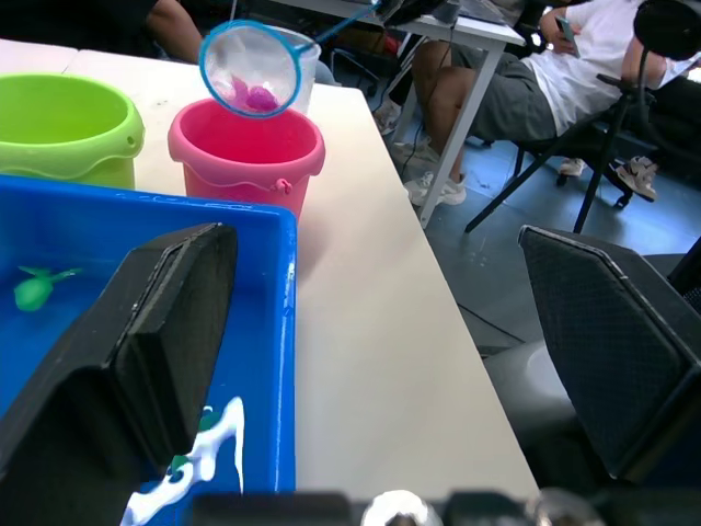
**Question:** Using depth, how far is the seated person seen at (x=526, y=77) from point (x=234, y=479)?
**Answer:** 143.2cm.

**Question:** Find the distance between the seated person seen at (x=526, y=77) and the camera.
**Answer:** 131.3cm.

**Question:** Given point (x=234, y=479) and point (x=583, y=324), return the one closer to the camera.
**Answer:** Point (x=583, y=324).

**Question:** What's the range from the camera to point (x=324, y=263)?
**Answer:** 35.9cm.

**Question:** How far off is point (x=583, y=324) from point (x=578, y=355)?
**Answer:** 0.6cm.

